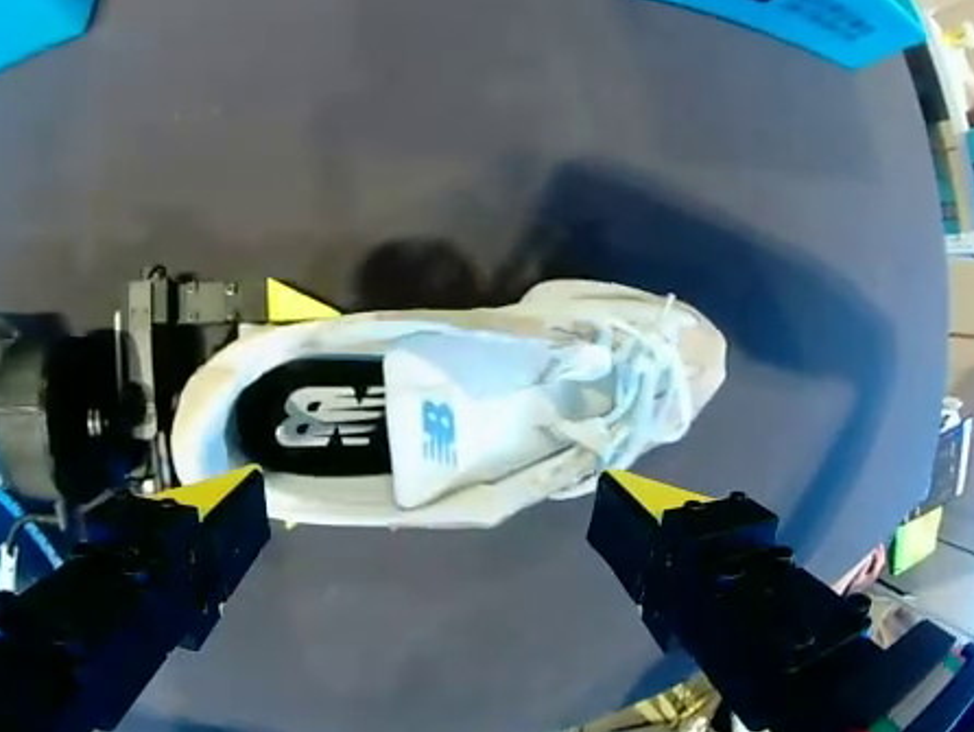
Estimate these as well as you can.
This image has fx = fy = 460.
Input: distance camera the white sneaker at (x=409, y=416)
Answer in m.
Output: I'd estimate 0.163 metres.
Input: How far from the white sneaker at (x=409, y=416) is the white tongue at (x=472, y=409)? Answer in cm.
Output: Just about 2.5 centimetres.
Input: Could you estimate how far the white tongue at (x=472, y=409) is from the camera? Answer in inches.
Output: 6.8 inches, roughly.
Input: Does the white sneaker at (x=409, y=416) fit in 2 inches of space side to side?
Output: No.
